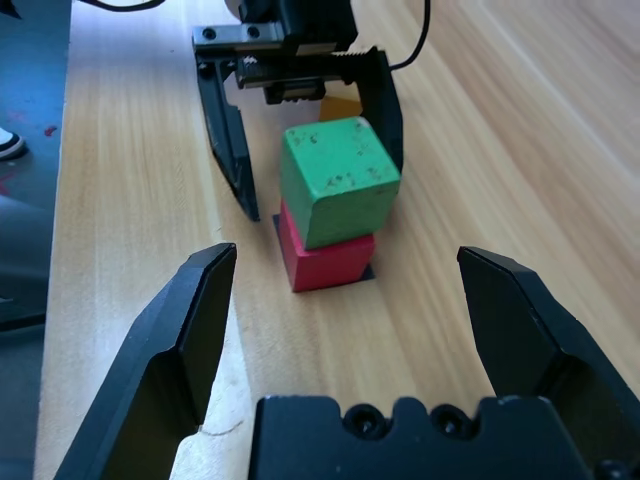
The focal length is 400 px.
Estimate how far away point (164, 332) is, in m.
0.08
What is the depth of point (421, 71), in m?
0.35
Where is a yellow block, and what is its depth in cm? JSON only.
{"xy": [341, 106], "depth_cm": 25.8}
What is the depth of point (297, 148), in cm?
16.9
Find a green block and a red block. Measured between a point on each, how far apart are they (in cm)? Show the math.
Green block: pixel (341, 181), depth ≈ 16.1 cm
Red block: pixel (325, 258), depth ≈ 19.2 cm
Gap across the image ≈ 3.3 cm
Depth gap = 19.2 - 16.1 = 3.1 cm
Distance = sqrt(gap across the image^2 + depth gap^2) = sqrt(3.3^2 + 3.1^2) = 4.5 cm
